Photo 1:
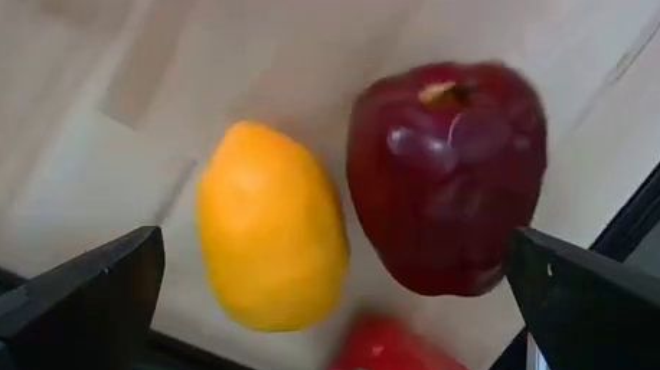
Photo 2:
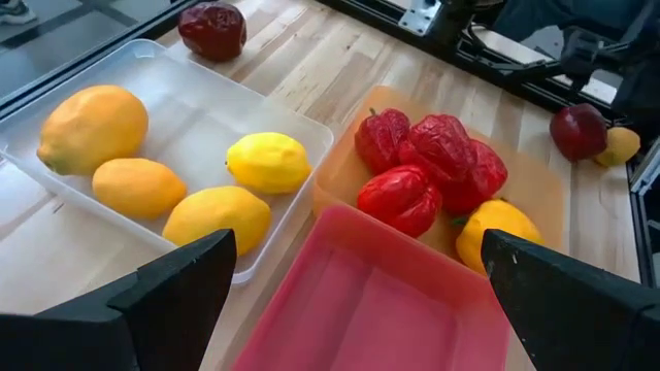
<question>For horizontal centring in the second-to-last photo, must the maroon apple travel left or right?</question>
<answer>Left</answer>
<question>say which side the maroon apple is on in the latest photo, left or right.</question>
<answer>Right</answer>
